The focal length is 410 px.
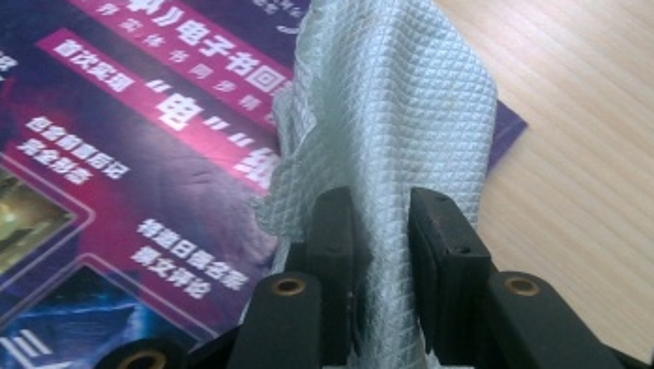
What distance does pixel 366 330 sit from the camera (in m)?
0.080

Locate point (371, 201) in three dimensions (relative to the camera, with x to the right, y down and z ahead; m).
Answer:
(0.010, 0.004, 0.087)

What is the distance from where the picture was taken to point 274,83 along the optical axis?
13.5 centimetres

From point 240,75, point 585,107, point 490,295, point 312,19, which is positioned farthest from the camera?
point 585,107

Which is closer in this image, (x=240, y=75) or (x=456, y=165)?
(x=456, y=165)

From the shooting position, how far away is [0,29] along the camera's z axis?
132 millimetres

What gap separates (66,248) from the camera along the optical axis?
10.7 centimetres

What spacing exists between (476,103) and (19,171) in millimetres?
129

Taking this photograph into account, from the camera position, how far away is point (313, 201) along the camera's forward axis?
0.321ft

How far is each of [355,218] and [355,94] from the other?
0.030m

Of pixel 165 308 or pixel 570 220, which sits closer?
pixel 165 308

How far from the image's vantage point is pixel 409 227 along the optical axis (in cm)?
8.7

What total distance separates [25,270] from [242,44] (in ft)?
0.299

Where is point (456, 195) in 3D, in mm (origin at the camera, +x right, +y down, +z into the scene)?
(34, 3, 105)

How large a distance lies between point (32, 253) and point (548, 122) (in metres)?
0.172

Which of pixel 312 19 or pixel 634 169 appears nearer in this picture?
pixel 312 19

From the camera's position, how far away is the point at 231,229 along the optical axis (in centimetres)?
11.4

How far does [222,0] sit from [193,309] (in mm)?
106

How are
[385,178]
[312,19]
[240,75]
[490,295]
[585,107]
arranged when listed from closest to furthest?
[490,295] < [385,178] < [312,19] < [240,75] < [585,107]

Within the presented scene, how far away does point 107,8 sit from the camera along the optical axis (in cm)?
14.0

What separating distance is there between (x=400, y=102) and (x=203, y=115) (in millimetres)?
61

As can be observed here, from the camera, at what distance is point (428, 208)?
8.4 centimetres

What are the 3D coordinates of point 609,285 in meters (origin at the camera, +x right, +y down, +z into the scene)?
(0.093, 0.033, 0.129)
